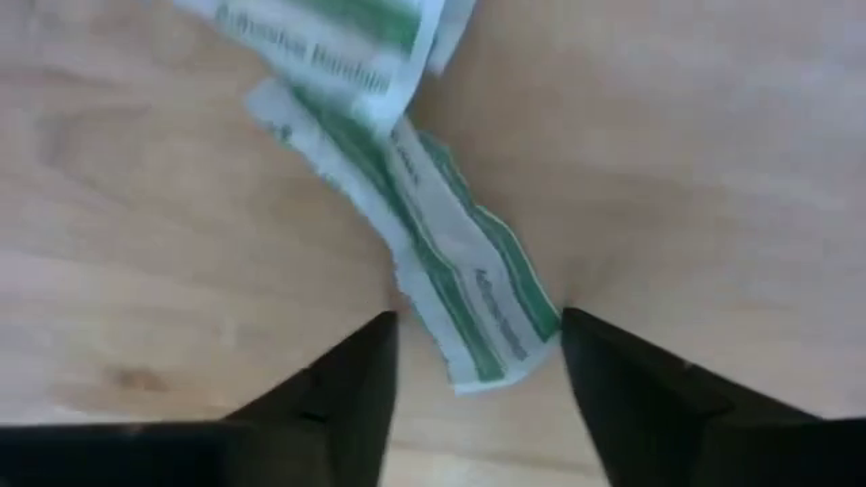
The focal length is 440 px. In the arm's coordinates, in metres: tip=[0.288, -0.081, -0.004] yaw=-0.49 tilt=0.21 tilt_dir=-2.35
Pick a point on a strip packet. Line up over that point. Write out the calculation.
Strip packet: at (460, 276)
Spot straight below the gripper: (477, 324)
Error right in the image: about -0.004 m
Error up in the image: about 0.015 m
Image right, in the arm's axes = (cos(yaw), sin(yaw)) = (cos(-0.49), sin(-0.49)) = (0.882, -0.471)
Image up, in the arm's axes = (-sin(yaw), cos(yaw)) = (0.471, 0.882)
Move = error right * image right + error up * image up = -0.004 * (0.882, -0.471) + 0.015 * (0.471, 0.882) = (0.004, 0.015) m
Goal = tip + move = (0.288, -0.081) + (0.004, 0.015) = (0.292, -0.066) m
Distance to move = sqrt(0.004^2 + 0.015^2) = 0.016 m
Lined up already (within 0.02 m)? 0.016 < 0.02, so yes
